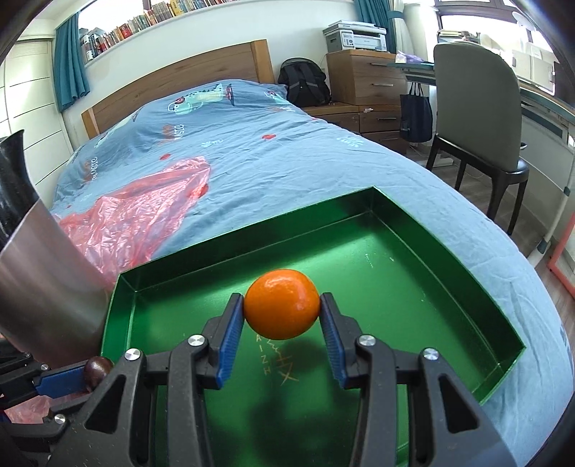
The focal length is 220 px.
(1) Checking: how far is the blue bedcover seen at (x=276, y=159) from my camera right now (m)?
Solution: 0.406
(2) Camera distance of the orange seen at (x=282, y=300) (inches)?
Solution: 4.1
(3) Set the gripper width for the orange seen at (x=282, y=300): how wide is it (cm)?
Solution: 3.9
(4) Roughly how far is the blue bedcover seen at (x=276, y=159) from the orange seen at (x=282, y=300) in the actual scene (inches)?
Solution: 14.0
